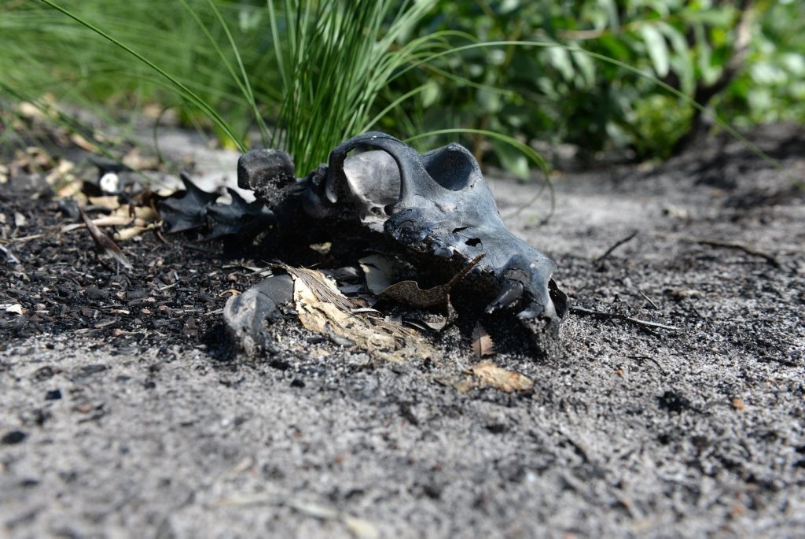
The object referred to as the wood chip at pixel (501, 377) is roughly 2.7 cm long.
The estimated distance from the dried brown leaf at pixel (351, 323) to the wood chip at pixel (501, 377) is 7.1 cm.
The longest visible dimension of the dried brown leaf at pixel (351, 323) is 7.7 cm.
